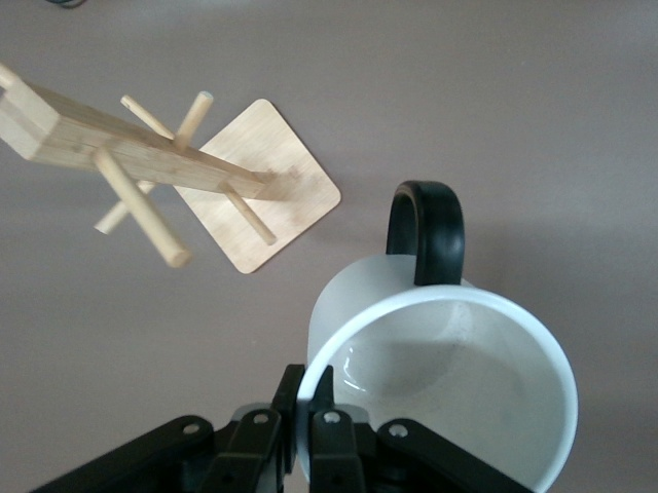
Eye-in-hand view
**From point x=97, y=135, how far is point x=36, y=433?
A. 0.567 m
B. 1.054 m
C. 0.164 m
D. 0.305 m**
A.

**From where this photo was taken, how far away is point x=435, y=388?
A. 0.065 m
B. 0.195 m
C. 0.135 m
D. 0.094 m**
B.

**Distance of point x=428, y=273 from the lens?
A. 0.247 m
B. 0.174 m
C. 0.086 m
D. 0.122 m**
D.

